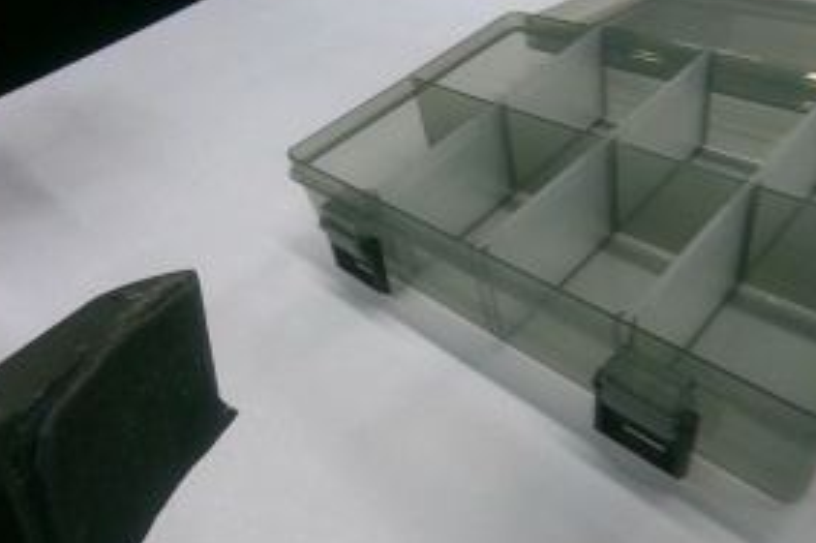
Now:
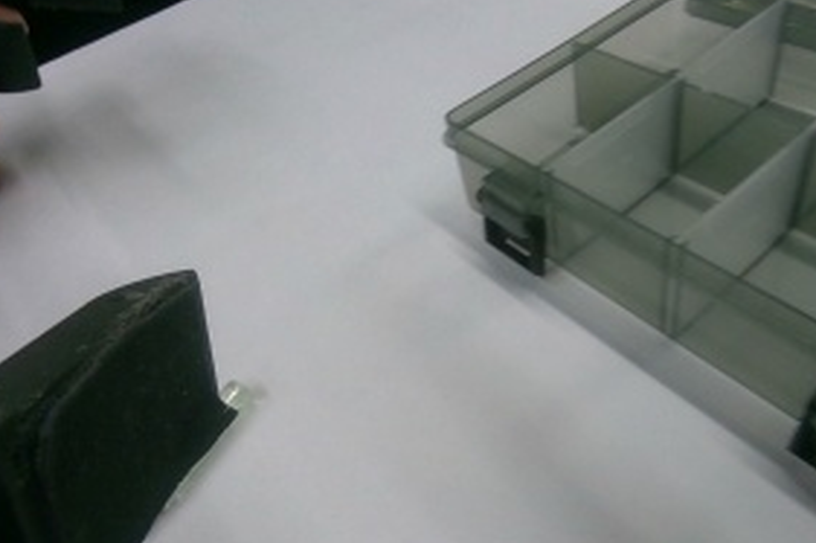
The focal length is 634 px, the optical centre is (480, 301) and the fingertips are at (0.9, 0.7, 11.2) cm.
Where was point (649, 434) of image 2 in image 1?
[478, 428]
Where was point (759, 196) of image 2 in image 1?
[562, 202]
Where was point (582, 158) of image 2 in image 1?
[407, 181]
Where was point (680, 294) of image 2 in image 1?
[495, 296]
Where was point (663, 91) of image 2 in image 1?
[484, 116]
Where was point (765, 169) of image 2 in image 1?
[562, 177]
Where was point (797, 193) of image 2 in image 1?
[610, 198]
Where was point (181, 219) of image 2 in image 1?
[58, 268]
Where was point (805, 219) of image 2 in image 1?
[627, 222]
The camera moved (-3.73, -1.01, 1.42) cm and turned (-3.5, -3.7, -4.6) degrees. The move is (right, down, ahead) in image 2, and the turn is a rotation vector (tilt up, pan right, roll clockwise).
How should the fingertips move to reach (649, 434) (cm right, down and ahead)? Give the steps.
In image 1: (478, 428)
Lens distortion: small
Without the rotation = (478, 428) rotated by (3.5, 3.7, 4.6) degrees = (510, 389)
Parallax in x = 510 − 649 = -139 px
Pixels from centre = 510 − 480 = 30 px
Depth = (focal length × move right − pixels from centre × move ahead) / parallax = (634 × (-3.73) − 30 × 1.42) / (-139) = (-2364.82 − 42.6) / (-139) = -2407.42 / (-139) = 17.3 cm
Right of the camera = (x − centre x) × depth / focal length = (649 − 480) × 17.3 / 634 = 4.6 cm
Down from the camera = (y − centre y) × depth / focal length = (434 − 301) × 17.3 / 634 = 3.6 cm
Offset = (right, down, depth) − fingertips = (4.6, 3.6, 17.3) − (0.9, 0.7, 11.2) = (3.7, 2.9, 6.1) cm
Between the fingers? no
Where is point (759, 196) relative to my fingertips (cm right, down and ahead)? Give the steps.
In image 1: (562, 202)
Lens distortion: small
Without the rotation = (562, 202) rotated by (3.5, 3.7, 4.6) degrees = (615, 169)
Parallax in x = 615 − 759 = -144 px
Pixels from centre = 615 − 480 = 135 px
Depth = (focal length × move right − pixels from centre × move ahead) / parallax = (634 × (-3.73) − 135 × 1.42) / (-144) = (-2364.82 − 191.7) / (-144) = -2556.52 / (-144) = 17.8 cm
Right of the camera = (x − centre x) × depth / focal length = (759 − 480) × 17.8 / 634 = 7.8 cm
Down from the camera = (y − centre y) × depth / focal length = (196 − 301) × 17.8 / 634 = -2.9 cm
Offset = (right, down, depth) − fingertips = (7.8, -2.9, 17.8) − (0.9, 0.7, 11.2) = (6.9, -3.6, 6.6) cm
Between the fingers? no
